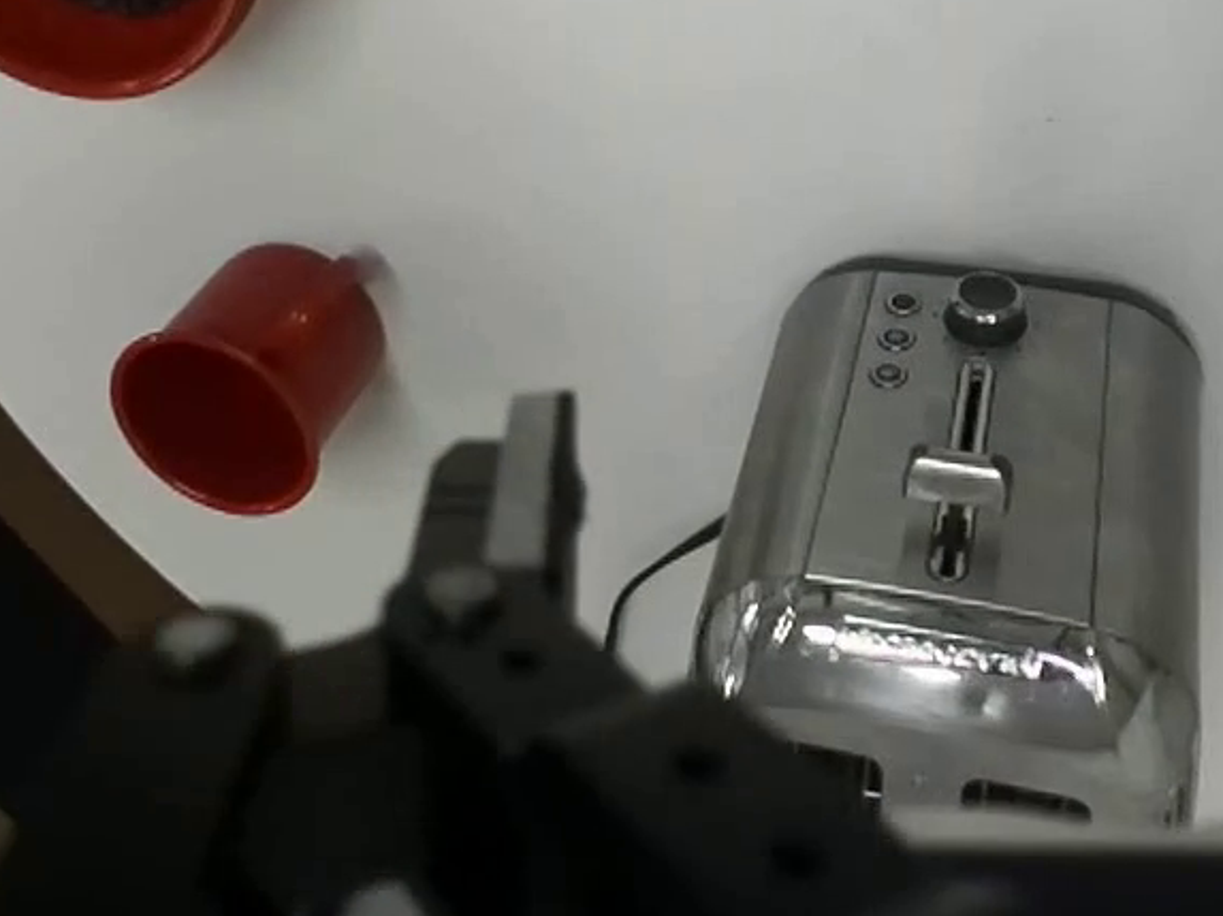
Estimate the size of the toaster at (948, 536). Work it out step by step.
Real span ~ 14.7 cm
Endpoints: (722, 520), (1198, 554)
Apparent span = sqrt((1198 - 722)**2 + (554 - 520)**2) = 477 px
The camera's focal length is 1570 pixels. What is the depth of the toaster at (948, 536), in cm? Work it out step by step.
Distance from the camera = focal length * real span / apparent span = 1570 * 14.7 / 477 = 48.4 cm
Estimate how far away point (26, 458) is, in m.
1.175
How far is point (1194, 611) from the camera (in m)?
0.463
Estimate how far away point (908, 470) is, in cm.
47.5
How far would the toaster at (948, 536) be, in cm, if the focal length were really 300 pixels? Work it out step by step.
Distance from the camera = focal length * real span / apparent span = 300 * 14.7 / 477 = 9.2 cm
